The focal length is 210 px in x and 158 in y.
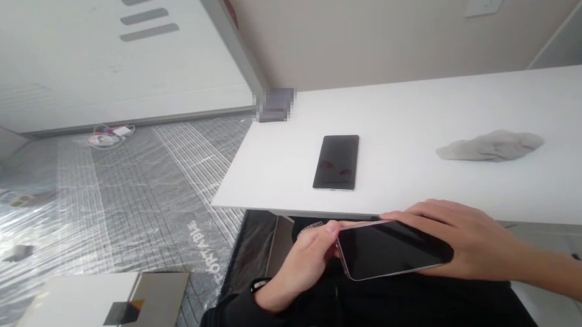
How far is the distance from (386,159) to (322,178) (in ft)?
0.416

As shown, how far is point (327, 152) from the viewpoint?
394 mm

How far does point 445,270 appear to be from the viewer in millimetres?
192

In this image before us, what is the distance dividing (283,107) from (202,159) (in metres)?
0.427

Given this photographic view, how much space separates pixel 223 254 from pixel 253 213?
0.143m

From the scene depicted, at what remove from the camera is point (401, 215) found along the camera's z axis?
8.63 inches

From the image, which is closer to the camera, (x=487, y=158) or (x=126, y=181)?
(x=487, y=158)

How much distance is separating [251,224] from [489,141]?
0.569 meters

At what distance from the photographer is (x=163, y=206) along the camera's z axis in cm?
68.8

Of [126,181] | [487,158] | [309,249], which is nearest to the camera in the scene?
[309,249]

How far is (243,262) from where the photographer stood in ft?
1.729

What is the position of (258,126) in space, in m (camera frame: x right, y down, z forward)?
(-0.079, -0.121, 0.547)

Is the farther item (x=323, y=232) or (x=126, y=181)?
(x=126, y=181)

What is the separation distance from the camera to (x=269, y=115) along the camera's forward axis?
55.3 centimetres

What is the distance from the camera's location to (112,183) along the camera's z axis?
2.809 feet

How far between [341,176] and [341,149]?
0.231 ft

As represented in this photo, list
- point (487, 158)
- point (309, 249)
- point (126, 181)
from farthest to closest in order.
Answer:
1. point (126, 181)
2. point (487, 158)
3. point (309, 249)

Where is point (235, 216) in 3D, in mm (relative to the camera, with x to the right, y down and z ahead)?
(-148, 193, 570)

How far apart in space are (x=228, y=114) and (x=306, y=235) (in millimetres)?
870

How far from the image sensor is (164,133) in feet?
3.328

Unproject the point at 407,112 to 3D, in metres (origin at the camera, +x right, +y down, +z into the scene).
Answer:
(0.242, -0.138, 0.417)

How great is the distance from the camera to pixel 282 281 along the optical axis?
223 mm
